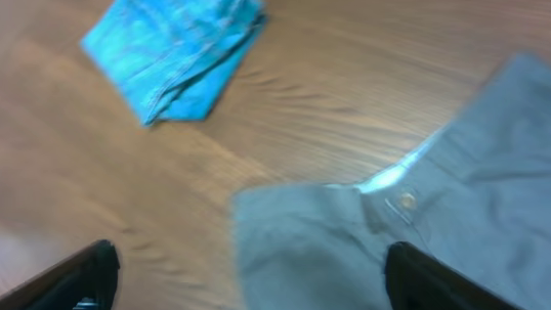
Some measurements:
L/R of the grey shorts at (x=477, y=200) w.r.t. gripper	right
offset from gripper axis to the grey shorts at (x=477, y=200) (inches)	right 9.5, then down 5.3
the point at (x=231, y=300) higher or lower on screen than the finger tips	lower
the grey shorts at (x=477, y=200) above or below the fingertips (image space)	above
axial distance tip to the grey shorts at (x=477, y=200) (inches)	8.8
